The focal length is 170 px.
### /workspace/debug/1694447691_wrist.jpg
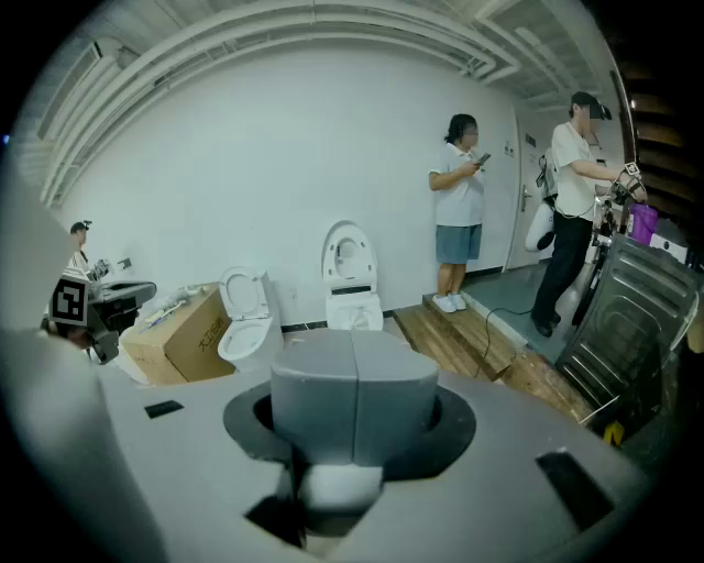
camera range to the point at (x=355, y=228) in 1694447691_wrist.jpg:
1.26 meters
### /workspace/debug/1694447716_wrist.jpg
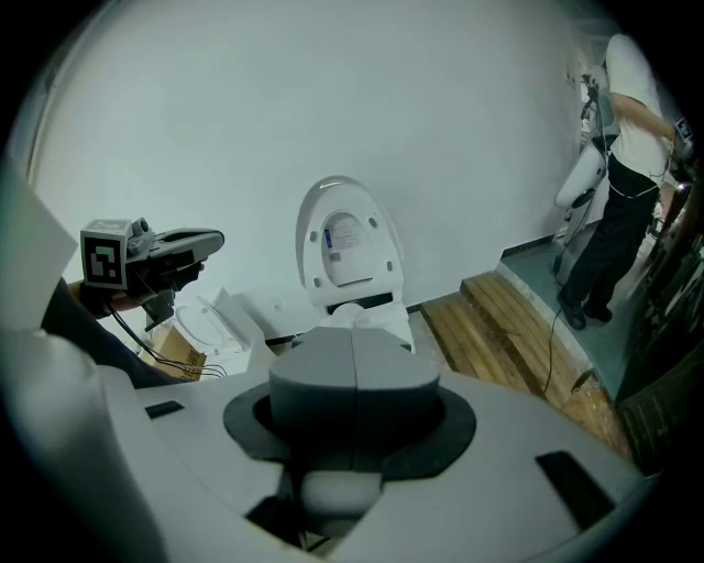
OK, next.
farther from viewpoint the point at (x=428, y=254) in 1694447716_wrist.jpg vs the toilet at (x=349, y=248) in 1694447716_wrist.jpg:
The point at (x=428, y=254) in 1694447716_wrist.jpg
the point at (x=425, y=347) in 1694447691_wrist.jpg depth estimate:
1.23 meters
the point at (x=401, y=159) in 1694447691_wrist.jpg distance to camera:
1.15 meters
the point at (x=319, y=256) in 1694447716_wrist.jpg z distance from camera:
0.64 meters
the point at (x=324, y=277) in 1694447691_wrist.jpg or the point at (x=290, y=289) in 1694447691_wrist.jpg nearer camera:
The point at (x=324, y=277) in 1694447691_wrist.jpg
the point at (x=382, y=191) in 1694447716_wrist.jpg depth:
0.67 meters
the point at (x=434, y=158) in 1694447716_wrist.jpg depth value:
0.60 meters
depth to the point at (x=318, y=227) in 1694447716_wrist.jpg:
0.61 meters
